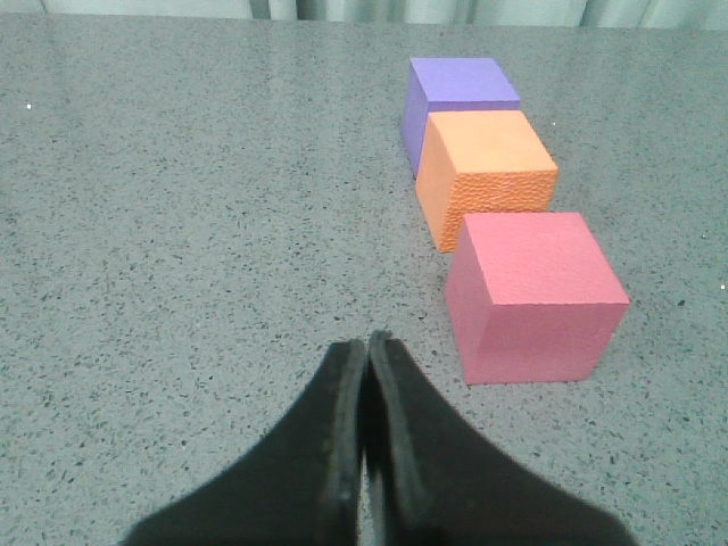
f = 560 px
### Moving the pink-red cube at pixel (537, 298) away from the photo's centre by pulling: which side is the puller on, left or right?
right

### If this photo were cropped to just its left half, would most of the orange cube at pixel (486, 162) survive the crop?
no

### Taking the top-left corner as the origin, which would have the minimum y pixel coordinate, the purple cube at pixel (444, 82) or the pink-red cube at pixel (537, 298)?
the purple cube

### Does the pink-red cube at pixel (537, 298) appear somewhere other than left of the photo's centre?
yes

